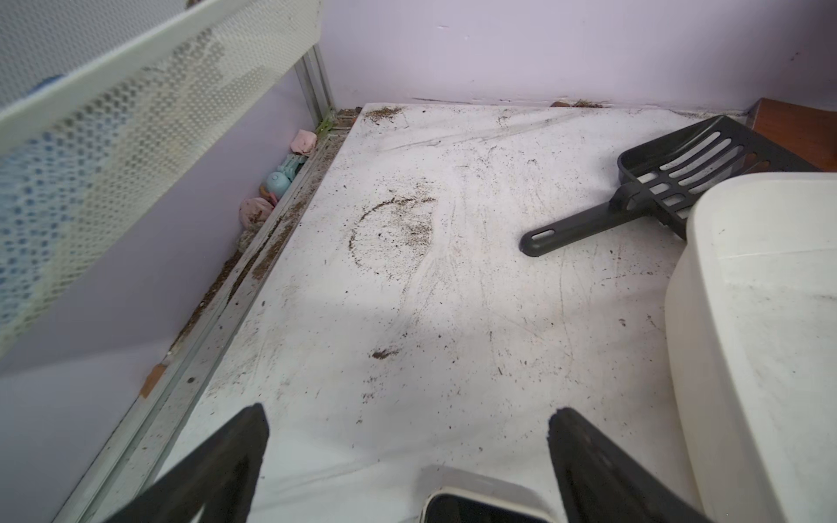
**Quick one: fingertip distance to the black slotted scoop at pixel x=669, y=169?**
35.7 centimeters

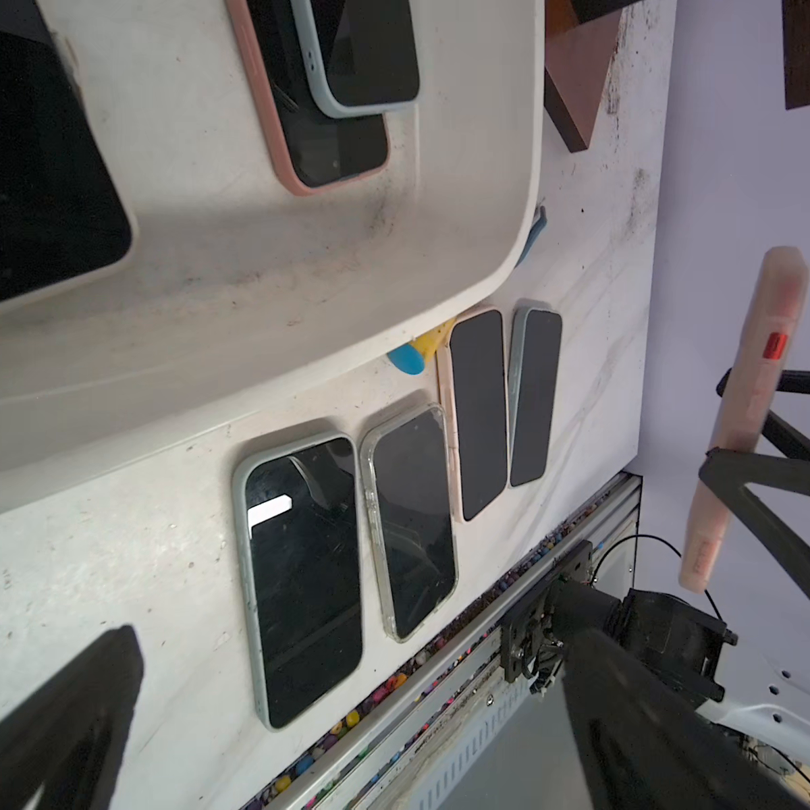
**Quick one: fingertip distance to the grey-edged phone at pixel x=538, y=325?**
36.2 centimeters

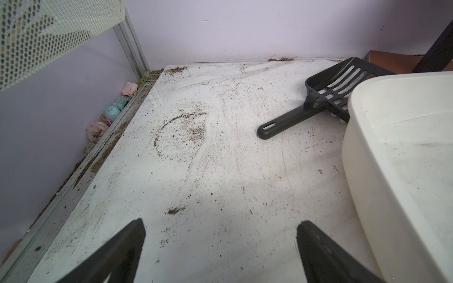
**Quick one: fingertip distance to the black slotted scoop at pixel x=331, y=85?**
32.7 centimeters

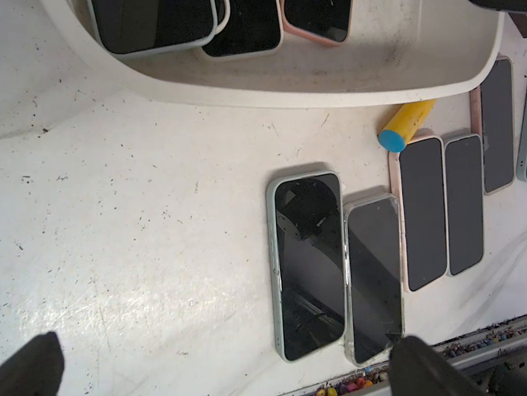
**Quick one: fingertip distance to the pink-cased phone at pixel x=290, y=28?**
24.0 centimeters

